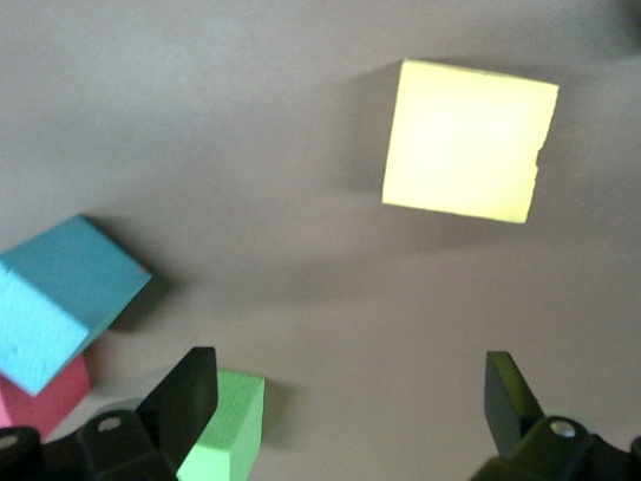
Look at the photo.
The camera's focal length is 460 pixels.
> Subtracting the camera distance of the yellow block at (469,127) from that of the red block at (41,410), is the result negative or positive?
positive
> If the arm on the image's left takes whichever of the two is further left, which does it take, the yellow block at (469,127) or the red block at (41,410)?
the red block
> A person facing toward the camera: which side of the red block at (41,410) is the yellow block at (469,127) on for them, left or right?
left
> In the camera's view, which direction should the gripper travel to reach the green block at (226,450), right or left?
left
> Calling sorted(objects, key=lambda o: o.y) on pixel coordinates with y pointing down, which is last, the red block at (41,410) or the light blue block at (67,280)?
the red block
> To set a cup down as far from the light blue block at (67,280) as possible, which side of the image should it go on, right or left?
right
